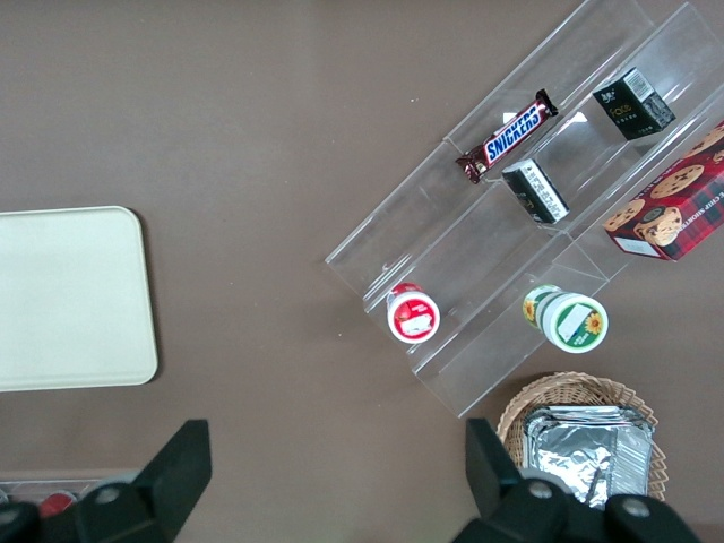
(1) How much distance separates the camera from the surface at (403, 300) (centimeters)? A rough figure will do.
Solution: Around 43 cm.
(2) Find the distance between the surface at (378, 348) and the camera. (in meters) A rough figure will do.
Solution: Around 0.64 m.
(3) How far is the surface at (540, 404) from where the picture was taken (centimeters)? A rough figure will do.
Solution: Around 63 cm.
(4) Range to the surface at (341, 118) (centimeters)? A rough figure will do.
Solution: Around 59 cm.
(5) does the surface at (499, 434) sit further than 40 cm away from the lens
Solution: Yes.
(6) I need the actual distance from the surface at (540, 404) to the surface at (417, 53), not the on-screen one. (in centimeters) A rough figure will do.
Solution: Around 50 cm.
